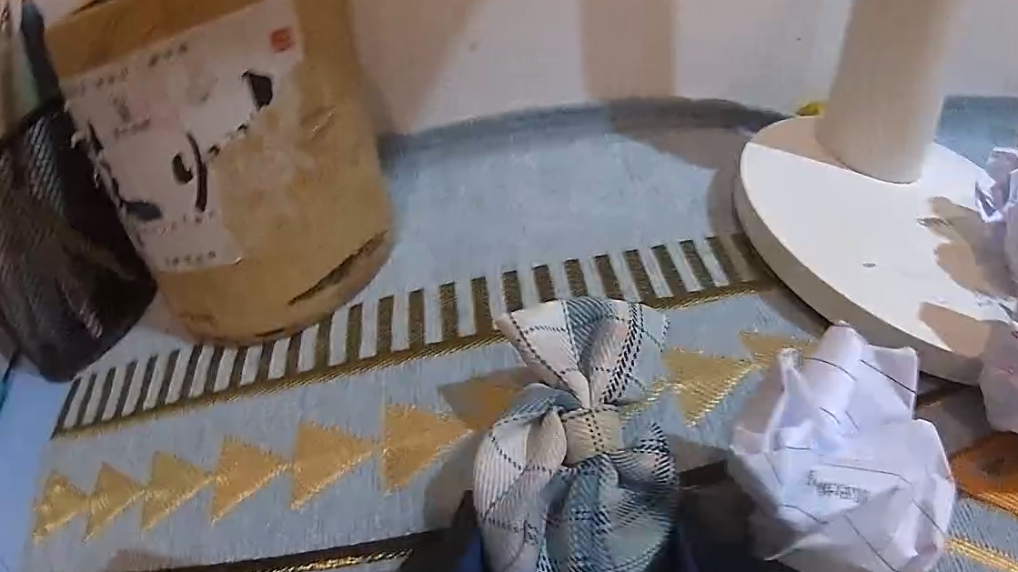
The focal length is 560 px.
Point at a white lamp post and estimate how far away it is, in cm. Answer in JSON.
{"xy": [902, 57], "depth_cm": 15.6}
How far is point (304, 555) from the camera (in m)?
0.12
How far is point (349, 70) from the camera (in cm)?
13.8
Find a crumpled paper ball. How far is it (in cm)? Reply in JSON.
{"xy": [847, 476], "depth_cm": 9.6}
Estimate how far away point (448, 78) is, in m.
0.20
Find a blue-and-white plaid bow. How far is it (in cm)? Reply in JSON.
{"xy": [574, 485], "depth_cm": 10.8}
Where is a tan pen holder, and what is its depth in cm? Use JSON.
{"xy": [228, 157], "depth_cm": 11.8}
